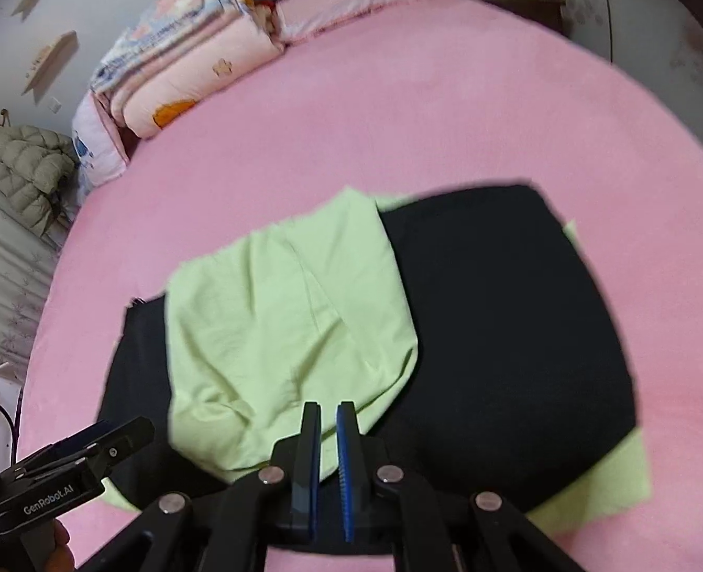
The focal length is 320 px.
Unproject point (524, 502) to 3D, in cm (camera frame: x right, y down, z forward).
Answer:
(11.4, 13.0, 14.6)

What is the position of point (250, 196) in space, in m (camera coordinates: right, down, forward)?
(-0.146, -0.136, 0.447)

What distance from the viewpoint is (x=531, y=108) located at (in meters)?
0.34

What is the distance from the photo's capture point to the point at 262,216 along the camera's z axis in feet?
1.33

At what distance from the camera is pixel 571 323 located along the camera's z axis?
0.19 meters

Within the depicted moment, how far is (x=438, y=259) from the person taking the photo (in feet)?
0.85

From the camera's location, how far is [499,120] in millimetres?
347

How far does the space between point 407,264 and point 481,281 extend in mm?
63

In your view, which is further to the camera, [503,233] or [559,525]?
[503,233]

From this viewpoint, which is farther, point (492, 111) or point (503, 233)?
point (492, 111)

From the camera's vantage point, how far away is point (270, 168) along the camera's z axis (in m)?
0.47

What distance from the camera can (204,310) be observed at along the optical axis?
0.30m

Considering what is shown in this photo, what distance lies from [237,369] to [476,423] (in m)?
0.21

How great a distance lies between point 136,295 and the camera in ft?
1.47

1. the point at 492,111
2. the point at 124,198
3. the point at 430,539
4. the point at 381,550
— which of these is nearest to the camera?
the point at 430,539

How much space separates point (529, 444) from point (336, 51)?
0.94 metres

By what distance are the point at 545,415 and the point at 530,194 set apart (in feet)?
0.62

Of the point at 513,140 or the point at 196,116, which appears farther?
the point at 196,116

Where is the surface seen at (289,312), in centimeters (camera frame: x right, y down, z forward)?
(-5.5, 2.4, 28.5)

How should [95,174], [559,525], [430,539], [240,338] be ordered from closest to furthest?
[430,539] → [559,525] → [240,338] → [95,174]

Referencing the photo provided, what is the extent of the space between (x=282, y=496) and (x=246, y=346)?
227 mm

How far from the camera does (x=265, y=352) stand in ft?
0.88

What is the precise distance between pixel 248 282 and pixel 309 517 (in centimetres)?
28.5
